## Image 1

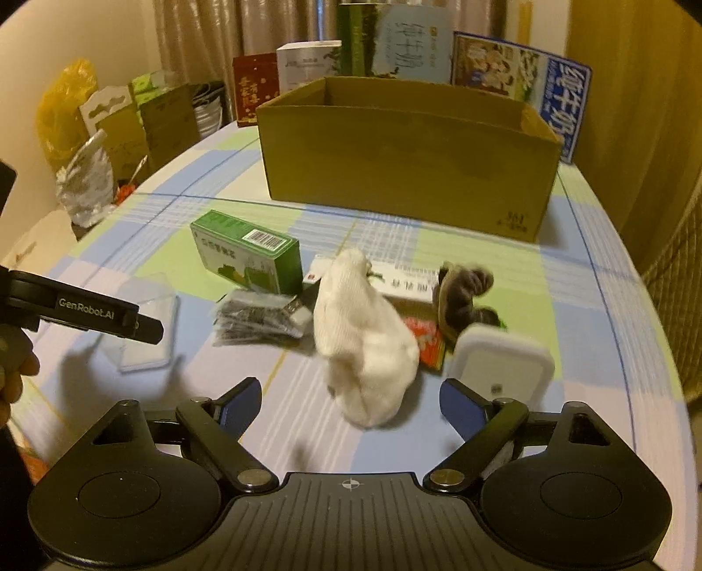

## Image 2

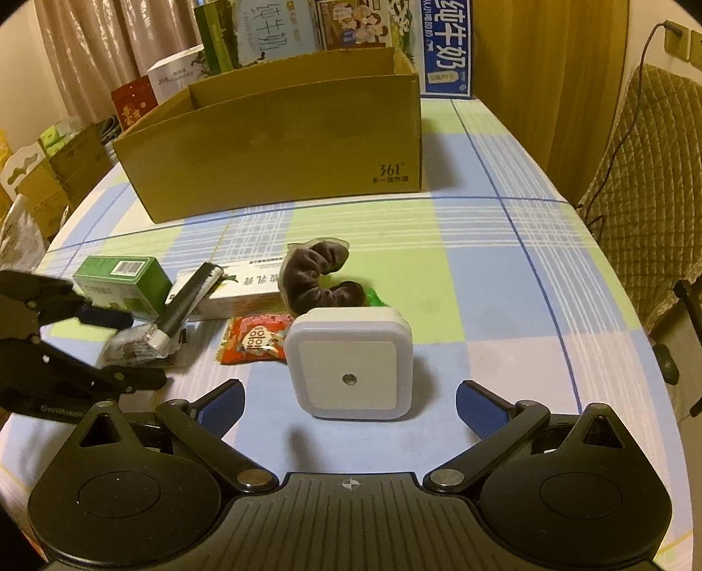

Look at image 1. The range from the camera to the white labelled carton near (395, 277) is 11 inches.
